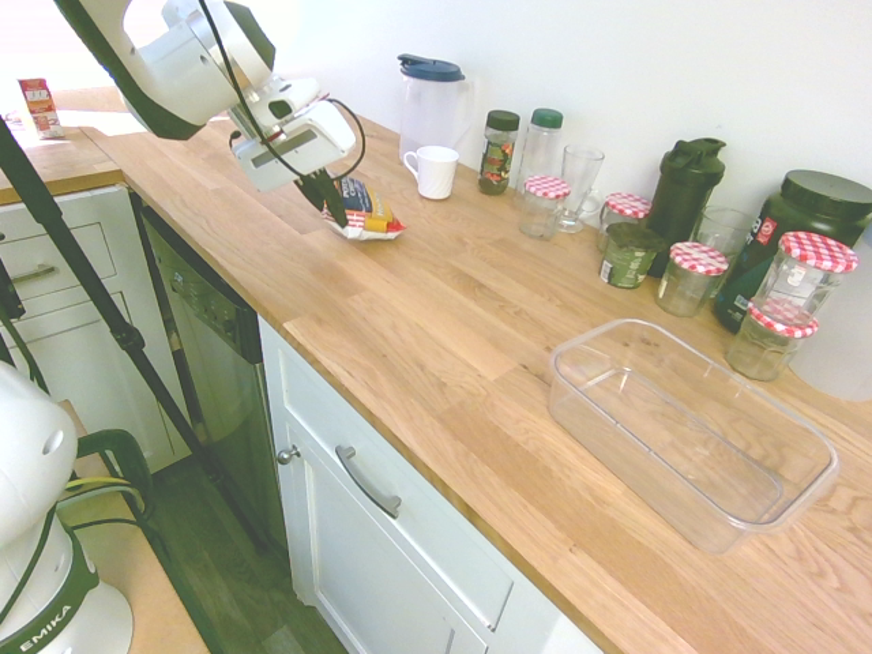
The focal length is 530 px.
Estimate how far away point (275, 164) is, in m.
0.78
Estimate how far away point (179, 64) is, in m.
0.58
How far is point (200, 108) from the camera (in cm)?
60.7
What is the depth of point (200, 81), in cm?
58.8
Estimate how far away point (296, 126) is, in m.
0.70
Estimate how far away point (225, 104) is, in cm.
62.5
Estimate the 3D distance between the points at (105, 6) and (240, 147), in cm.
33.7
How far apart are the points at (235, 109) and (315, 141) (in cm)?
10.9
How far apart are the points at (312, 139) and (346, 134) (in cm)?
4.7
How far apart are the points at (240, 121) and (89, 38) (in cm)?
24.5
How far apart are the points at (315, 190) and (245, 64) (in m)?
0.22
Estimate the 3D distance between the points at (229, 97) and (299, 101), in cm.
9.0
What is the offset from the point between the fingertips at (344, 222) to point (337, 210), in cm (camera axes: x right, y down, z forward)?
-0.6, -1.4, -2.6
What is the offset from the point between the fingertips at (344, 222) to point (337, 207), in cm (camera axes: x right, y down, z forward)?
-0.6, -1.8, -2.6
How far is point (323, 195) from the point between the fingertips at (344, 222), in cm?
5.7
